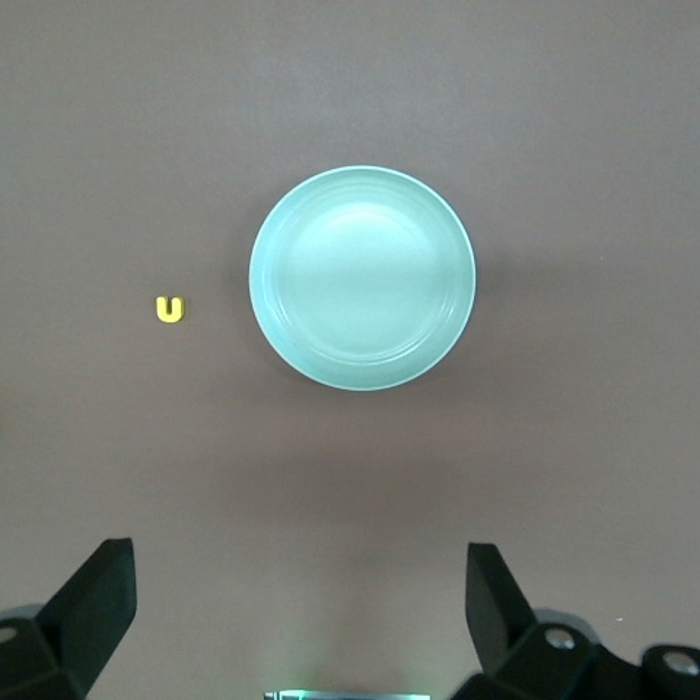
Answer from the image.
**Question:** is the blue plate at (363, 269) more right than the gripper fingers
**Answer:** yes

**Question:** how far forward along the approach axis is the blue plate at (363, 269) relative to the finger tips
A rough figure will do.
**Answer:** 36 cm

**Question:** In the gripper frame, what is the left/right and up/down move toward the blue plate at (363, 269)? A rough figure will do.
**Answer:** 3 cm to the right; 9 cm up

